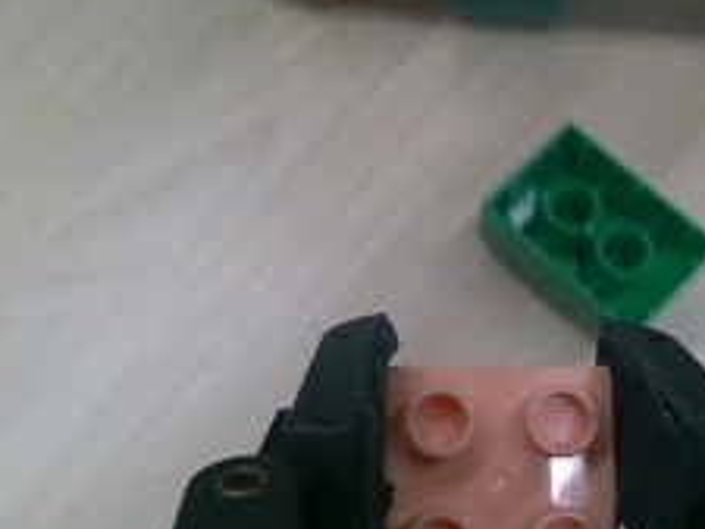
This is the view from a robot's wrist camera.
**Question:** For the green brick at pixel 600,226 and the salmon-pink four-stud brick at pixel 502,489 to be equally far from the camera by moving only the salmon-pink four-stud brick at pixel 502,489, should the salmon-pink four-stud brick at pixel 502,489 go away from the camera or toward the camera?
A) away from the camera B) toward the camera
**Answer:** A

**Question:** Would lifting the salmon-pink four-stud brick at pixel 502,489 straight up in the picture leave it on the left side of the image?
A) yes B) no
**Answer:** B

